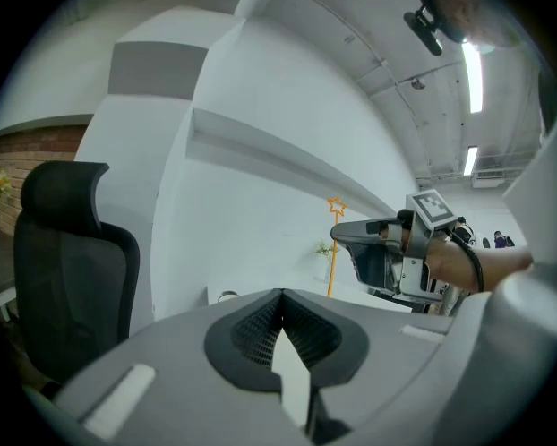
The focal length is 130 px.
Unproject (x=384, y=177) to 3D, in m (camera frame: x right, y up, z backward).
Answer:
(1.190, 0.509, -1.244)

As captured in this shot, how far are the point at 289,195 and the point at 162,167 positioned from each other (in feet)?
2.029

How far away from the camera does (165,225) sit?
421 mm

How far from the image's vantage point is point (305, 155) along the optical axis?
26.55 inches

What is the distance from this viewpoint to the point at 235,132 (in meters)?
0.544

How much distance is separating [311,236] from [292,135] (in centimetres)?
60.2

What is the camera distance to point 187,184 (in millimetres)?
515

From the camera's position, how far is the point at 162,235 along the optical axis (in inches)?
15.77

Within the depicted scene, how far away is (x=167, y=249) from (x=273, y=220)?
1.709 feet

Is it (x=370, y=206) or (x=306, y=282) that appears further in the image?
(x=370, y=206)

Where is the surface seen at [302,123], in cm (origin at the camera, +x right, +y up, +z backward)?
(12.8, 54.4, -63.0)

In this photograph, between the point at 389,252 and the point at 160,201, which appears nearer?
the point at 389,252

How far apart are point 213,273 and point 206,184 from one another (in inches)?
16.21

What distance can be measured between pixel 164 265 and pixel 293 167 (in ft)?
2.716

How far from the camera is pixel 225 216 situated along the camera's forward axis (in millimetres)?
600

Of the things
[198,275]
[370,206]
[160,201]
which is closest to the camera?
[160,201]

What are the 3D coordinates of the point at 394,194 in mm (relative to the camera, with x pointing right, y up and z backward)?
(1524, 371, -1434)

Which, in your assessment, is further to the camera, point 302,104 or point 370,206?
point 370,206

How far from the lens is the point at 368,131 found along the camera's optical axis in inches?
44.08

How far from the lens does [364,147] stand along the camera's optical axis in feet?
3.351

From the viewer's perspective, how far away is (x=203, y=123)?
1.538ft

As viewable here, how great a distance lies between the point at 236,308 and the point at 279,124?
711mm

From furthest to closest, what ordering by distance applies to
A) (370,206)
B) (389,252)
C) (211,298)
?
(370,206), (211,298), (389,252)
